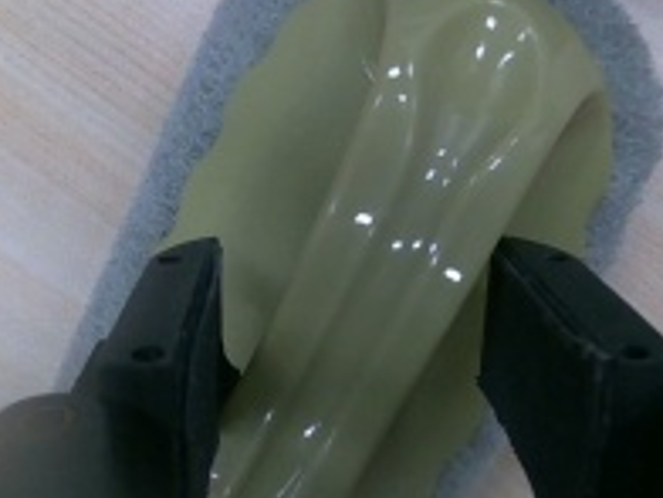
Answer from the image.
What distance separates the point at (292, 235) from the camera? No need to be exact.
Roughly 4 inches.
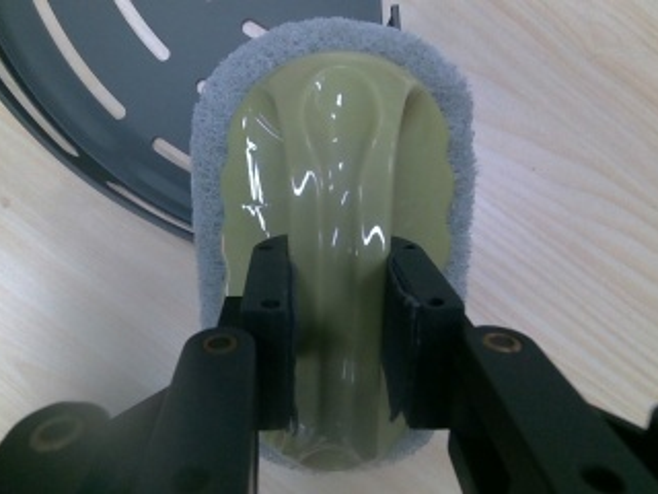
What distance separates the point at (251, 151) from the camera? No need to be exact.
Roughly 4 inches.
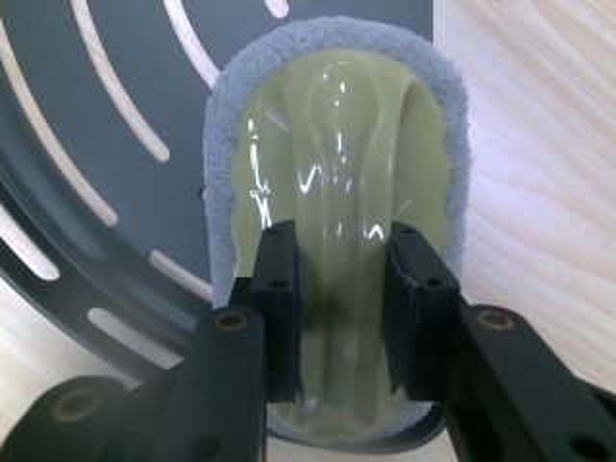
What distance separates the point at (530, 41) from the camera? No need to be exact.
Roughly 7 inches.
